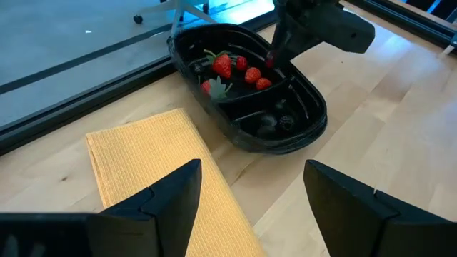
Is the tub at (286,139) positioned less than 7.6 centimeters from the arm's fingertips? no
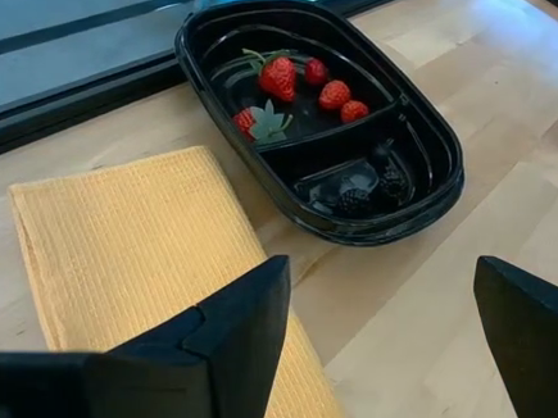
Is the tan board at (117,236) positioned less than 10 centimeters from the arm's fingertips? no
